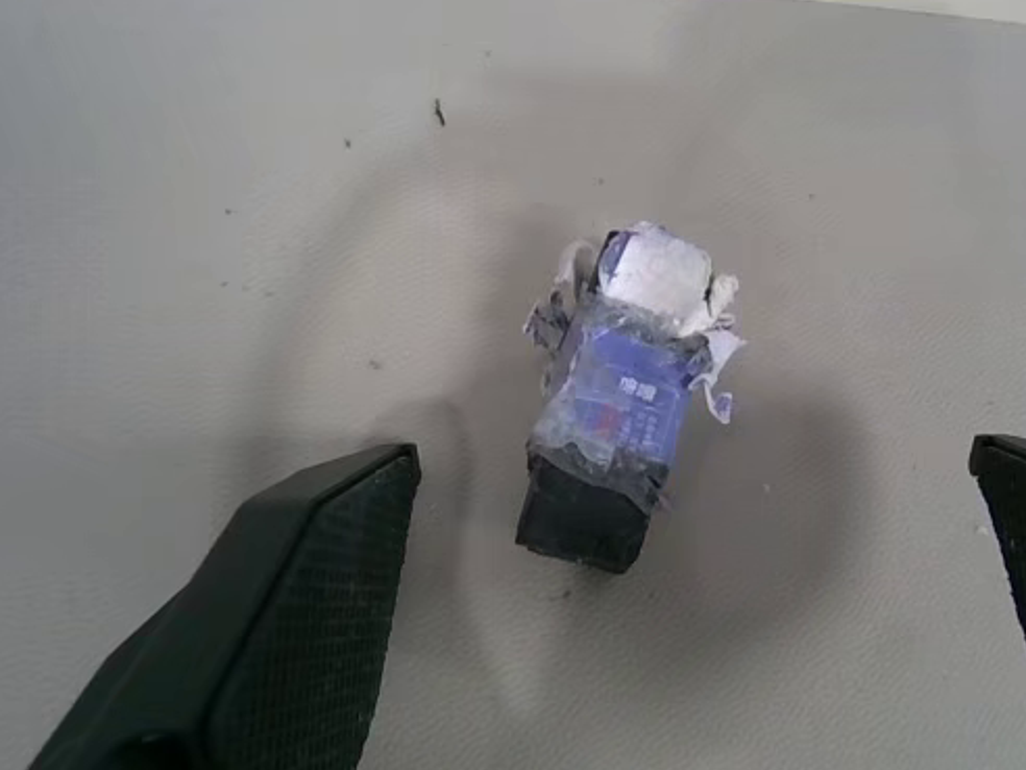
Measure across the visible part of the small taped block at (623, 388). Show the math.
Actual size ≈ 4.4 cm
Endpoints: (590, 566), (654, 226)
Apparent size = √((654 − 590)² + (566 − 226)²) = 346 px
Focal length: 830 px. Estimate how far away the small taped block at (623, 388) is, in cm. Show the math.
Depth = focal length × actual size / apparent size = 830 × 4.4 / 346 = 10.6 cm
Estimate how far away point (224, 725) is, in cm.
5.8
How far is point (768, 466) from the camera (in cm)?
11.7
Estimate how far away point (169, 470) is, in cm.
10.4
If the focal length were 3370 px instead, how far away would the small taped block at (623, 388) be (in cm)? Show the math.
Depth = focal length × actual size / apparent size = 3370 × 4.4 / 346 = 42.9 cm
